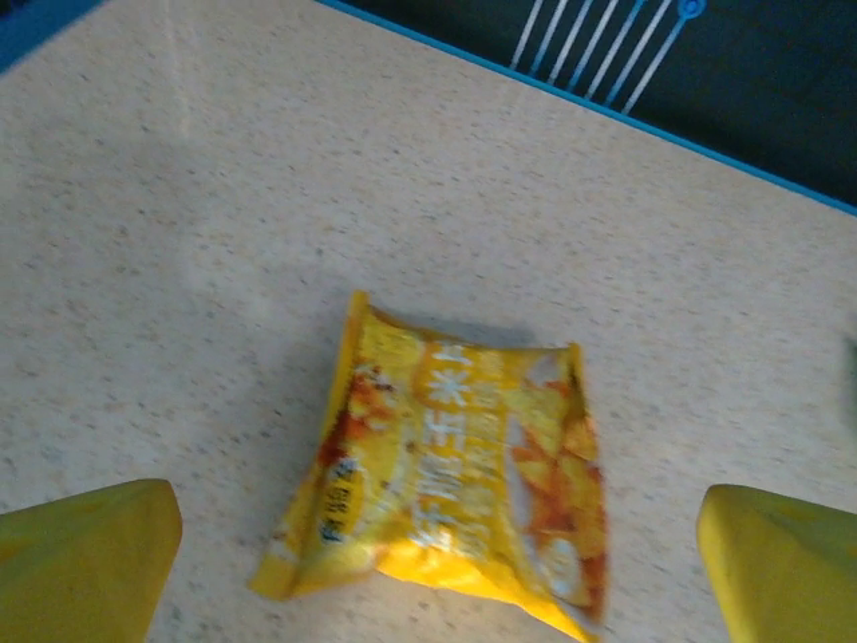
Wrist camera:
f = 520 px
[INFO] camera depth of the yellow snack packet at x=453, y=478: 8 inches
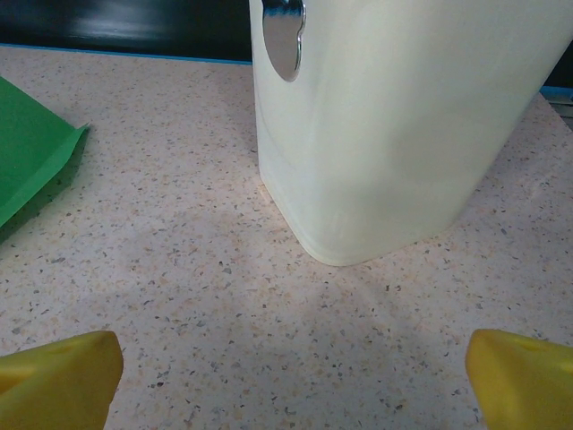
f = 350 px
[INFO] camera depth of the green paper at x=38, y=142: 10 inches
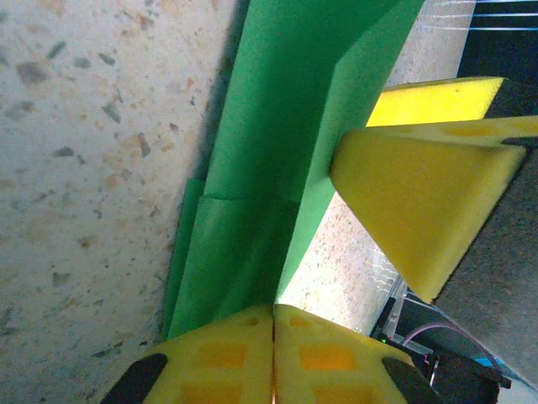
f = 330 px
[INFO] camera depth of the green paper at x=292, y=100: 3 inches
